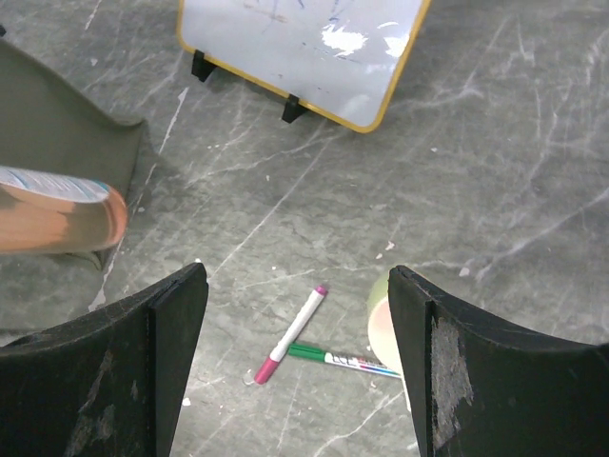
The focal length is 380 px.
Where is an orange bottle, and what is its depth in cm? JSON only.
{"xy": [51, 213], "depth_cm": 23.8}
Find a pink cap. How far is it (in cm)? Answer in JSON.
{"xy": [267, 368], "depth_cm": 39.5}
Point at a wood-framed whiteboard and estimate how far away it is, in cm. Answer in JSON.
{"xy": [335, 54], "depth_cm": 39.0}
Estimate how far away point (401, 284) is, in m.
0.13
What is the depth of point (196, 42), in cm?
47.2
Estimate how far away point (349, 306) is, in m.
0.40
